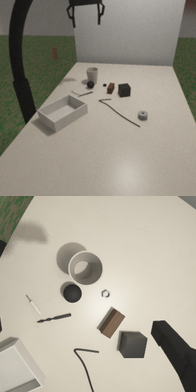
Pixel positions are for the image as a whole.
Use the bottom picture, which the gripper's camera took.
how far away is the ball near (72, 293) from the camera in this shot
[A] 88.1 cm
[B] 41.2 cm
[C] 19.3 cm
[B]
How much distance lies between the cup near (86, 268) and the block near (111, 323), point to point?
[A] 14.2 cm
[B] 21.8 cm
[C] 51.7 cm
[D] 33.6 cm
[A]
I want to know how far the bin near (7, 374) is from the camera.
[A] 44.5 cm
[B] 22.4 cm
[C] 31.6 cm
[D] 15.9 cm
[A]
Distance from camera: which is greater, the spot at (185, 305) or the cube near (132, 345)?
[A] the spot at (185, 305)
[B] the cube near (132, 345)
[A]
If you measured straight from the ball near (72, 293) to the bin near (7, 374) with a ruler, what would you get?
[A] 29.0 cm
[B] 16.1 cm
[A]
